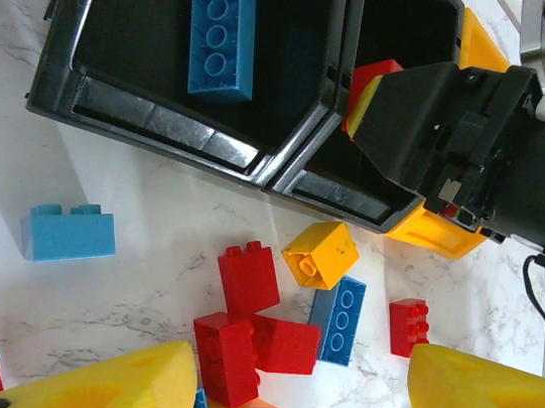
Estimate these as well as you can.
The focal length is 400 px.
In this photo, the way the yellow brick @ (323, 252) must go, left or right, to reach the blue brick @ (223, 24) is left.
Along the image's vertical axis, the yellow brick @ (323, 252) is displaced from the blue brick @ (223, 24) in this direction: down.
